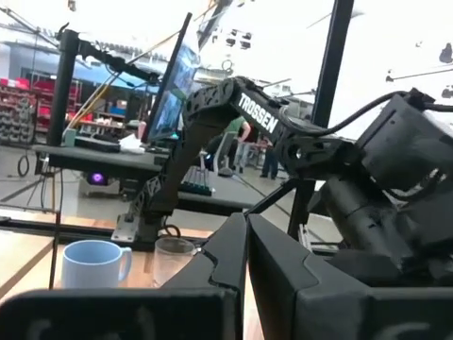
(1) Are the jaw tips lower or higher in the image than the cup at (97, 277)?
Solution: higher
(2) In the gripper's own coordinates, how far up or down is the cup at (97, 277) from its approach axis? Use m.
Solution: down: 0.23
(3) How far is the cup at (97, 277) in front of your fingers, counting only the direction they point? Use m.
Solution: 0.26
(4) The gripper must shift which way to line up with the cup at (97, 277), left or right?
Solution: left
